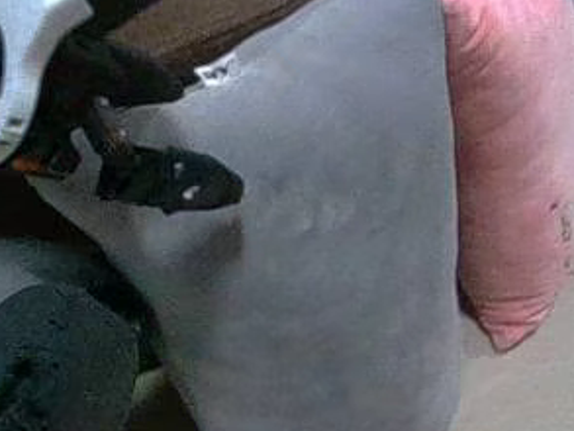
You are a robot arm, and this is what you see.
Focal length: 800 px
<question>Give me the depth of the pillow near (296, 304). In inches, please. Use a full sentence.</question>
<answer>The pillow near (296, 304) has a depth from the camera of 18.8 inches.</answer>
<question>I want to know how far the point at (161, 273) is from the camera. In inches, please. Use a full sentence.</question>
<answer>Relative to the camera, the point at (161, 273) sits at a depth of 17.4 inches.</answer>
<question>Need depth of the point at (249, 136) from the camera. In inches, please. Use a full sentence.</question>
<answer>Looking through the camera, the point at (249, 136) is about 16.2 inches away.</answer>
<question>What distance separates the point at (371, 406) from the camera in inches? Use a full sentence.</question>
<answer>The camera sees the point at (371, 406) at a depth of 22.1 inches.</answer>
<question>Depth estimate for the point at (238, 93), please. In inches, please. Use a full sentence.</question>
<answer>The distance from the camera to the point at (238, 93) comes out to 15.9 inches.</answer>
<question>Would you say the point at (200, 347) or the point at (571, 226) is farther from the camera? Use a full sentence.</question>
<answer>Of the point at (200, 347) and the point at (571, 226), the more remote from the camera is the point at (571, 226).</answer>
